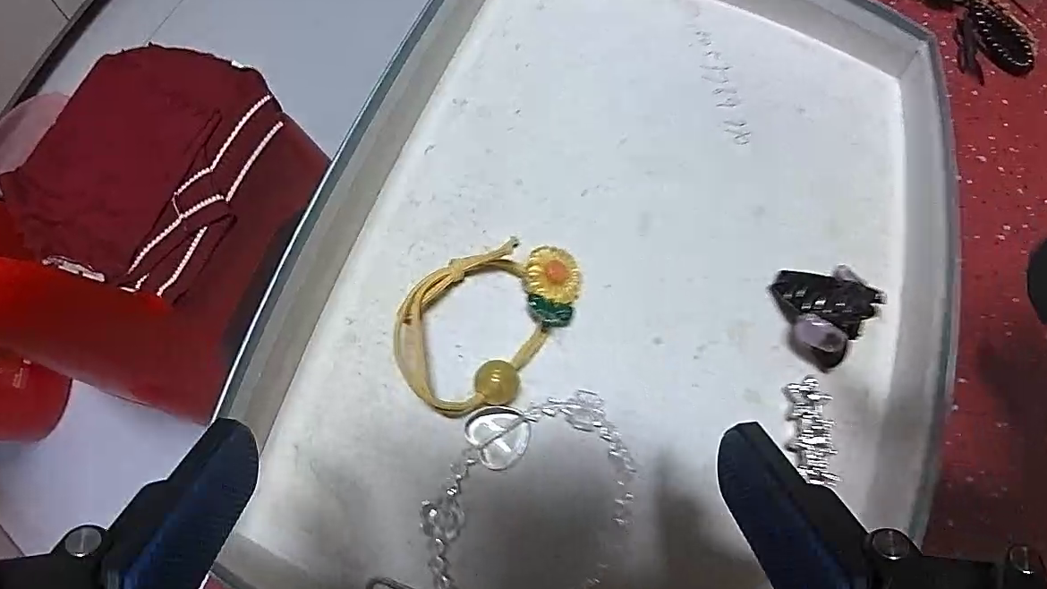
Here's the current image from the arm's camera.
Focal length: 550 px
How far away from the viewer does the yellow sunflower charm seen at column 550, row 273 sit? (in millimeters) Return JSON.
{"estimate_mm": 173}

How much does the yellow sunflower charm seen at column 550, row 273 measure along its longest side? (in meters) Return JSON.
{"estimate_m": 0.026}

